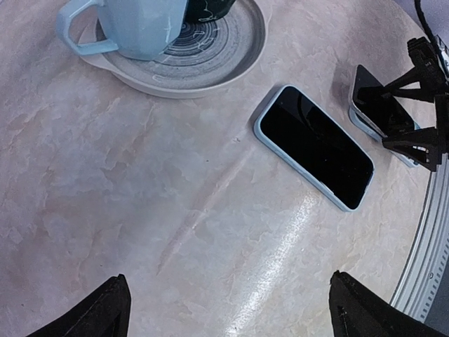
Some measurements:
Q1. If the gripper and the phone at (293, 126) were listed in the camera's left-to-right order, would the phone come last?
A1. Yes.

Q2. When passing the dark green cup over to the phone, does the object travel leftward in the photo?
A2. No.

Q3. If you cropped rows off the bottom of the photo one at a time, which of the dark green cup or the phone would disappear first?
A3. The phone.

